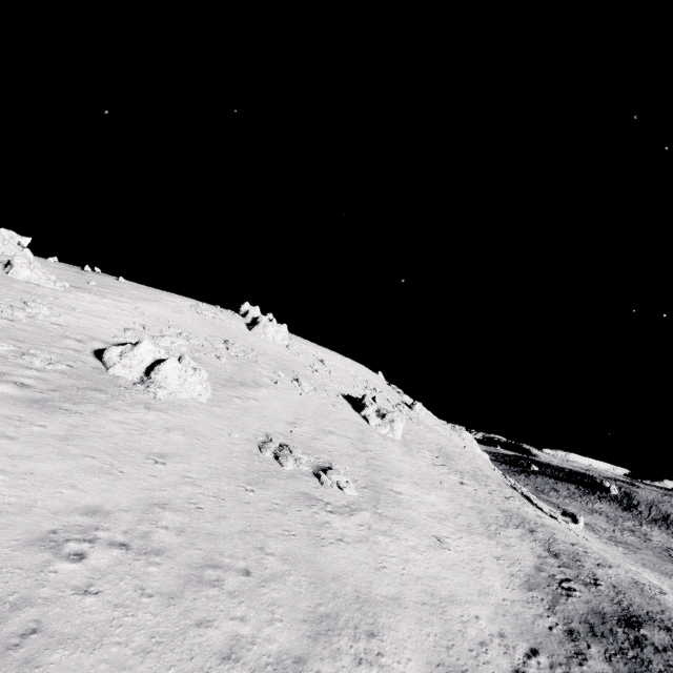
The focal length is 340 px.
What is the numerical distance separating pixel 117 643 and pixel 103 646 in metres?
0.29

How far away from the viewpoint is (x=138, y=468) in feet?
47.6

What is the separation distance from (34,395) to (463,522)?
2792 cm

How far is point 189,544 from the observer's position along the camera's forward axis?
11.9 m

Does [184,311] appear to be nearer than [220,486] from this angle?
No

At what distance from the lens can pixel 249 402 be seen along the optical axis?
2769cm

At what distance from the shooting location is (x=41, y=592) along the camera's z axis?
8.37 m

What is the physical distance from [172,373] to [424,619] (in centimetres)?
1922

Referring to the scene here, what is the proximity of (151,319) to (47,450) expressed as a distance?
81.5 ft

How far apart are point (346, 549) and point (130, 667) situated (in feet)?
32.2

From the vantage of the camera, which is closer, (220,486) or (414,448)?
(220,486)

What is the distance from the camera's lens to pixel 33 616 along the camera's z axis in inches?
308

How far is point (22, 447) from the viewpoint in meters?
12.8

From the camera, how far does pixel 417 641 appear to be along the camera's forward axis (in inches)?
484

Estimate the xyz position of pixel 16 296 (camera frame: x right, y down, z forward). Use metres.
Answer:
(-25.83, -3.27, 27.14)

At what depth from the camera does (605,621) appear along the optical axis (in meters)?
18.1

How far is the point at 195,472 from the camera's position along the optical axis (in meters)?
16.0

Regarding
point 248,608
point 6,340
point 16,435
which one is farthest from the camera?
point 6,340

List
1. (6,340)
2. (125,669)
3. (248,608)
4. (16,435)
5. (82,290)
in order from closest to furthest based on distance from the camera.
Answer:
1. (125,669)
2. (248,608)
3. (16,435)
4. (6,340)
5. (82,290)

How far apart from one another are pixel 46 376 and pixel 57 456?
7.49m

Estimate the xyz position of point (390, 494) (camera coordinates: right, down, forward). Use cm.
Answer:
(386, 1128, 2398)

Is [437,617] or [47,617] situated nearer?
[47,617]

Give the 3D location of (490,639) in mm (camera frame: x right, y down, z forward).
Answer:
(6474, 12749, 14141)
